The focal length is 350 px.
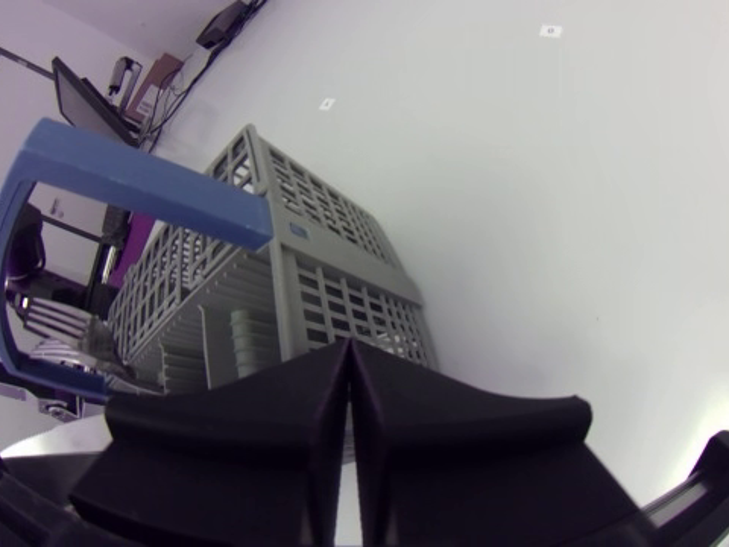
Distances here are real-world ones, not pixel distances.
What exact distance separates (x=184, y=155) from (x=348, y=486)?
64.4 cm

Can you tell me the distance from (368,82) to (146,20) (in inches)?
68.02

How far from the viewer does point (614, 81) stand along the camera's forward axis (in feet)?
0.51

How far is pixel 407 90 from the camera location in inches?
10.43

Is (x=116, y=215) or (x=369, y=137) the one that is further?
(x=116, y=215)

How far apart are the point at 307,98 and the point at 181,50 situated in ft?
5.76

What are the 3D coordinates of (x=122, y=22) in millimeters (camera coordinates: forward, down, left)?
(1182, -1400, 1361)

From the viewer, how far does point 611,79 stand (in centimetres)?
15.8

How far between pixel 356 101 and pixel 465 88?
11.6 centimetres

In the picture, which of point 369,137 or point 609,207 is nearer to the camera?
point 609,207

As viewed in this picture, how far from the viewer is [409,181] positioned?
23.9cm

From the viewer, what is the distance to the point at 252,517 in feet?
0.11

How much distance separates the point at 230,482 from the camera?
0.04 metres

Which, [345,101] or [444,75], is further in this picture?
[345,101]

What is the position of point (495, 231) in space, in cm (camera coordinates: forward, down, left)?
(19.1, -2.4, -7.7)

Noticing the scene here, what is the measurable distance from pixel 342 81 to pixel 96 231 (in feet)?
8.79

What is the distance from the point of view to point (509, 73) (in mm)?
208

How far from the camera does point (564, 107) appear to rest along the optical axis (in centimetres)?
17.8

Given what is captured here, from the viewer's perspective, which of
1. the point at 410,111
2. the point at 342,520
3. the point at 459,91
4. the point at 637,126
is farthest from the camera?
the point at 410,111

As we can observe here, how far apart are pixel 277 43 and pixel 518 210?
0.54 meters

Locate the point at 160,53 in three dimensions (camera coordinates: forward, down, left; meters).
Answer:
(1.596, -1.397, 1.308)

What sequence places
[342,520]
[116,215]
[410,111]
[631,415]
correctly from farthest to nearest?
[116,215] > [410,111] > [342,520] > [631,415]

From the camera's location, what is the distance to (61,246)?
1.89 m
